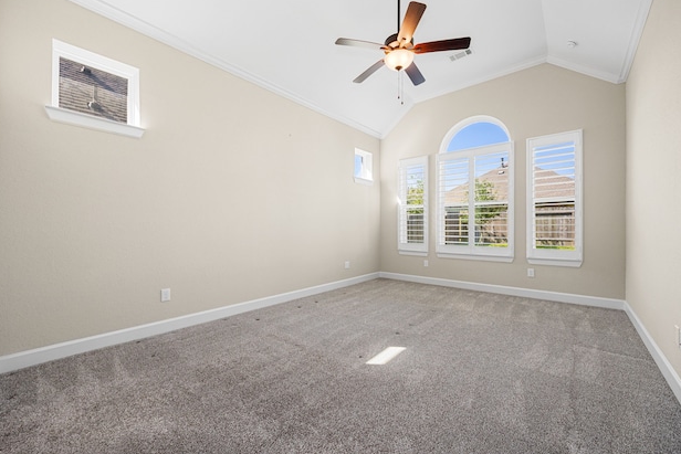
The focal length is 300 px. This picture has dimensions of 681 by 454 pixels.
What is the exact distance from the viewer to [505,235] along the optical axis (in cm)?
467

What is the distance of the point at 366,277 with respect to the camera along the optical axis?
5.87 m

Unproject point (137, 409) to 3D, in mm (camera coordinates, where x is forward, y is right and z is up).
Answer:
(1823, -1233, -1111)

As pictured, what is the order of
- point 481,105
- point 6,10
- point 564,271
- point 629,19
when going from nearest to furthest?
point 6,10, point 629,19, point 564,271, point 481,105

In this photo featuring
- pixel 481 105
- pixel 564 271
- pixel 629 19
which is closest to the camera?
pixel 629 19

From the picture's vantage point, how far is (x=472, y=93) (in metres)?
5.00

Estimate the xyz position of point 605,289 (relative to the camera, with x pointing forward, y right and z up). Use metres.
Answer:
(3.88, 3.54, -0.84)

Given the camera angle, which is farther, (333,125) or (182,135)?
(333,125)

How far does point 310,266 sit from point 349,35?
329cm

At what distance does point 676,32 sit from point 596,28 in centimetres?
148

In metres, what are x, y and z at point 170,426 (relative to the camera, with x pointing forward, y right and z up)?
(1.66, -0.94, -1.11)

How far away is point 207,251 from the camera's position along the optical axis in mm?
3497

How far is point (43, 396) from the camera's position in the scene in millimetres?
1973

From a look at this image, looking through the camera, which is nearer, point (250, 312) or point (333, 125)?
point (250, 312)

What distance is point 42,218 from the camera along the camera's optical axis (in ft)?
8.03

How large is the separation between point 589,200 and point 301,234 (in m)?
4.10

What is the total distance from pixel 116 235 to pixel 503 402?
3.43 metres

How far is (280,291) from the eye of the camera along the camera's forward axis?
170 inches

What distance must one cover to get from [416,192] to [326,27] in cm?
319

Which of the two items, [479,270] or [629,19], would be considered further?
[479,270]

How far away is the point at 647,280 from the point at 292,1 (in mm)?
4460

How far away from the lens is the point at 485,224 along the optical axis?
4867mm

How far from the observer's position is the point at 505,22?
364cm
